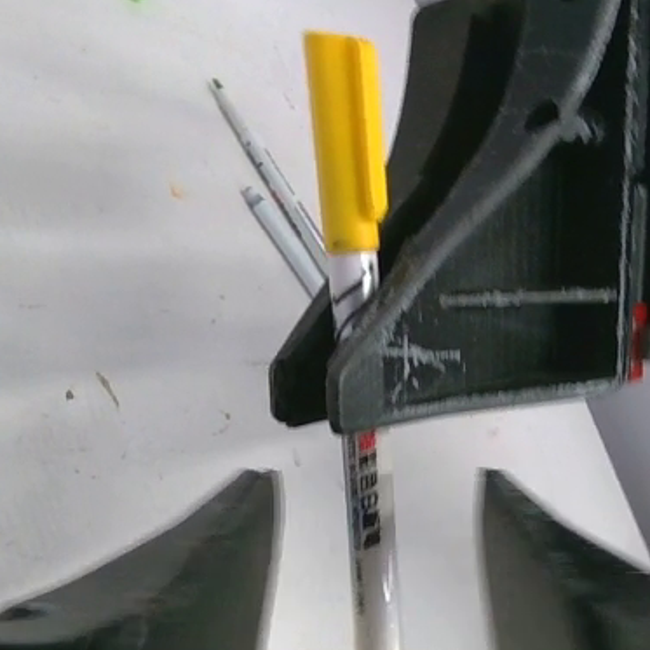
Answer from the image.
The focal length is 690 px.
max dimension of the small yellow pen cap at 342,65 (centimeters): 3.8
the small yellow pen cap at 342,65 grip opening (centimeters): 1.3
